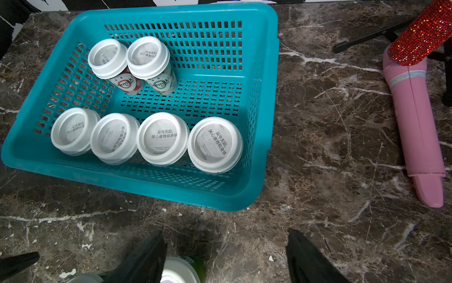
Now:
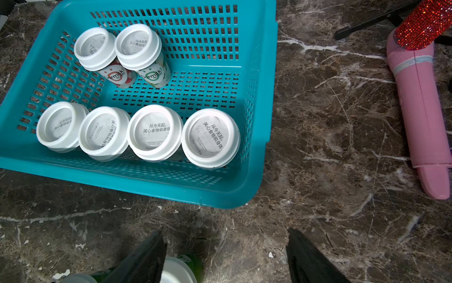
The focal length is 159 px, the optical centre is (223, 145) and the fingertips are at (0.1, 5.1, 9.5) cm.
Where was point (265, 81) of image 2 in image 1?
[267, 91]
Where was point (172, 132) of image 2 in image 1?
[179, 138]
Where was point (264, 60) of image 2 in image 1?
[267, 72]
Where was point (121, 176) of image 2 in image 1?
[129, 179]
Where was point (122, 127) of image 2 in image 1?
[132, 133]
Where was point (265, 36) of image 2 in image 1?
[268, 49]
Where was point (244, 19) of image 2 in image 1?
[248, 33]
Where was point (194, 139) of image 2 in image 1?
[199, 145]
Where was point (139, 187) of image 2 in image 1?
[145, 190]
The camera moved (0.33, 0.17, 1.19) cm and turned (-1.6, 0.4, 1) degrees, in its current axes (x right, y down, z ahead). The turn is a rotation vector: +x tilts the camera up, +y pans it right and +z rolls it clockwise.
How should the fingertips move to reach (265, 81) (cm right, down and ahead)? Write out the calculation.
Match in image 1: (267, 91)
Lens distortion: small
Corrected for the turn = (267, 91) rotated by (1.6, -0.4, -1) degrees = (265, 85)
Parallax in y = 85 − 81 = 4 px, too small to triangulate
Depth by eye ≈ 16.9 cm
Right of the camera ≈ 4.5 cm
Down from the camera ≈ -6.3 cm
Offset = (right, down, depth) − fingertips = (4.5, -6.3, 16.9) − (0.1, 5.1, 9.5) = (4.4, -11.4, 7.4) cm
Is that point where the fingertips would close? no
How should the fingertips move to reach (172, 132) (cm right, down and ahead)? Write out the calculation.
Match in image 1: (179, 138)
Lens distortion: small
Corrected for the turn = (179, 138) rotated by (1.6, -0.4, -1) degrees = (178, 134)
Parallax in x = 178 − 172 = 6 px, too small to triangulate
Depth by eye ≈ 19.4 cm
Right of the camera = (x − centre x) × depth / focal length = (172 − 223) × 19.4 / 159 = -6.2 cm
Down from the camera = (y − centre y) × depth / focal length = (132 − 145) × 19.4 / 159 = -1.6 cm
Offset = (right, down, depth) − fingertips = (-6.2, -1.6, 19.4) − (0.1, 5.1, 9.5) = (-6.3, -6.7, 9.9) cm
Is that point where the fingertips would close? no
